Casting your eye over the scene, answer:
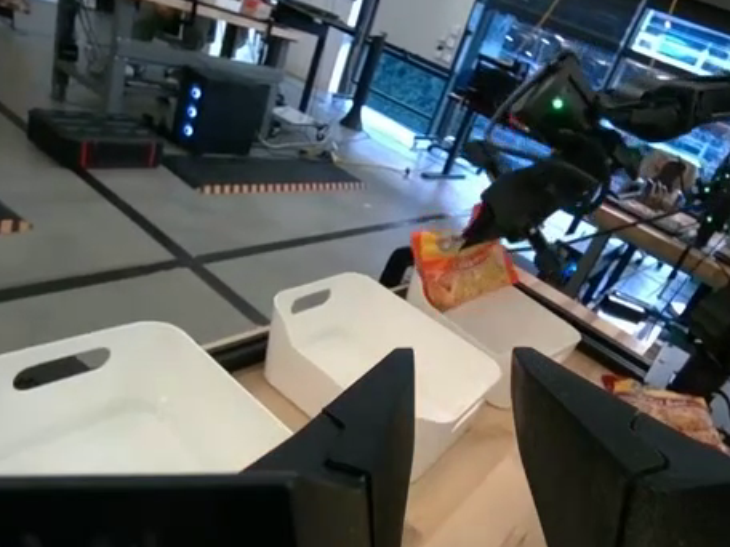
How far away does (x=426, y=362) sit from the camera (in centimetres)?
53.5

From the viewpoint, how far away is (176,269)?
2.195m

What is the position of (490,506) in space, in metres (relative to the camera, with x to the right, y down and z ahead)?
(0.110, 0.204, 0.439)

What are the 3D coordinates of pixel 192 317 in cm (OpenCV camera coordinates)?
(-62.0, 16.1, 194.7)

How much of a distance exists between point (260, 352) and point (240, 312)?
160.6cm

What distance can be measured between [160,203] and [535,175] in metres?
2.459

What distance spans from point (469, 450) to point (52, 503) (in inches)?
19.73

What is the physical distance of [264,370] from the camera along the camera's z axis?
0.493 m

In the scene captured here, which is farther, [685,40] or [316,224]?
[685,40]

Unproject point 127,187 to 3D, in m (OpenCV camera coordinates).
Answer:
(-1.182, -0.428, 2.718)

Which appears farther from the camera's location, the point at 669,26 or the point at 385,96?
the point at 385,96

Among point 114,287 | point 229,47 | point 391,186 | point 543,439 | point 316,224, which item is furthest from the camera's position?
point 391,186

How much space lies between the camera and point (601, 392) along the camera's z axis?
0.078 meters

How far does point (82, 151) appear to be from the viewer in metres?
2.672

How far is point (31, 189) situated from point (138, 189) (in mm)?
473

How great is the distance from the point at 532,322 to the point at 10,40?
190.35 inches

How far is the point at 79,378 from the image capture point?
1.193ft

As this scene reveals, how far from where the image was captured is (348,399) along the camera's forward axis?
0.261 feet

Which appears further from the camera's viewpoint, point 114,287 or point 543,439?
point 114,287

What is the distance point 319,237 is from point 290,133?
65.76 inches

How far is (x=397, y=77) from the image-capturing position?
4.624 meters

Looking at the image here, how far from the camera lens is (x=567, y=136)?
1.626 ft

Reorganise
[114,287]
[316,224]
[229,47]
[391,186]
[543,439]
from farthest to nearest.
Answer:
[391,186] → [229,47] → [316,224] → [114,287] → [543,439]
